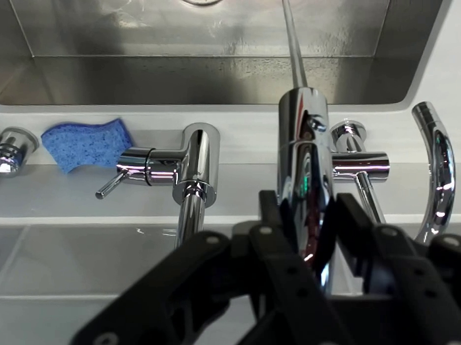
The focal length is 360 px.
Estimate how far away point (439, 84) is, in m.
0.464
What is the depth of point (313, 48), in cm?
61.0
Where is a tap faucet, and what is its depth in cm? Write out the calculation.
Location: (182, 169)
Edges: (132, 147), (215, 199)
Size in pixels = √((215 − 132)² + (199 − 147)²) = 98 px
Real size ≈ 12.9 cm
Depth = focal length × real size / size in pixels = 360 × 12.9 / 98 = 47.4 cm
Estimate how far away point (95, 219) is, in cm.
47.3
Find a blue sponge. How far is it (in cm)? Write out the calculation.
Location: (81, 144)
Edges: (47, 151), (130, 138)
Size in pixels = √((130 − 47)² + (151 − 138)²) = 84 px
Real size ≈ 11.1 cm
Depth = focal length × real size / size in pixels = 360 × 11.1 / 84 = 47.6 cm
